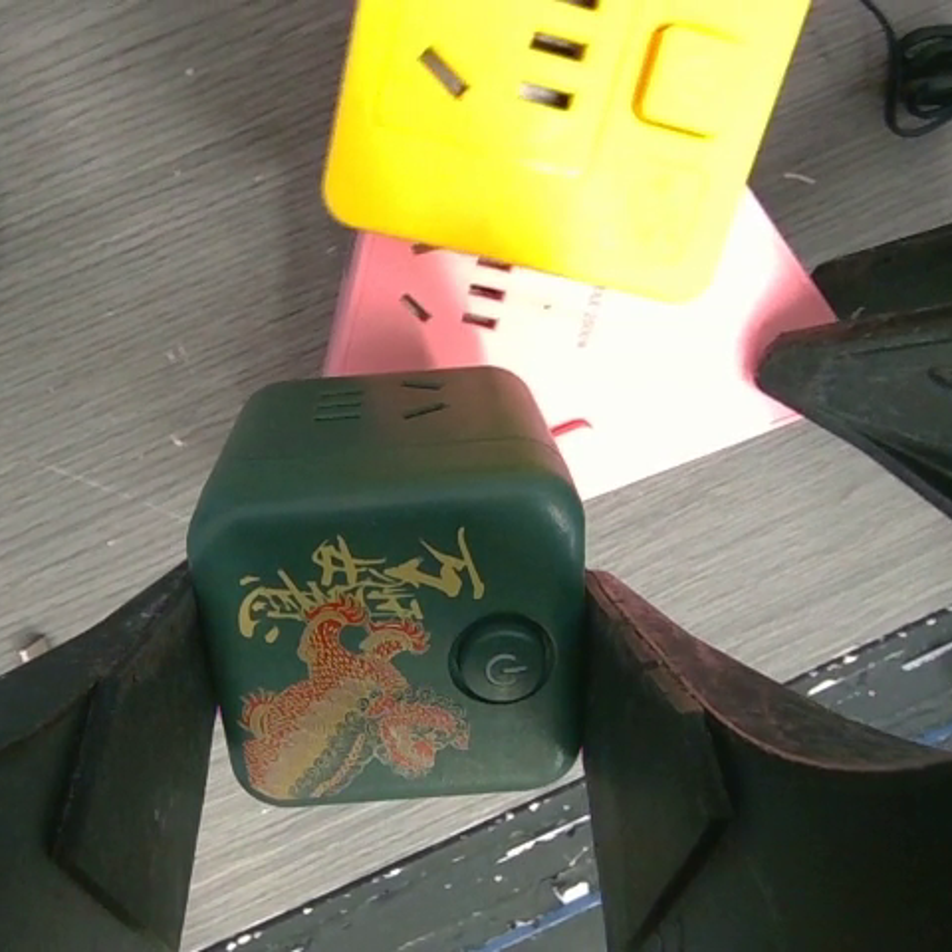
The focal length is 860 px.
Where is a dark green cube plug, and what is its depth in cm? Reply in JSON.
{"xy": [387, 576], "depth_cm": 11.8}
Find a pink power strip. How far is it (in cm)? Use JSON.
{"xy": [679, 338], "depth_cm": 18.9}
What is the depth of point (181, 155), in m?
0.190
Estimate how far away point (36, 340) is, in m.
0.198
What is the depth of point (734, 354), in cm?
19.2
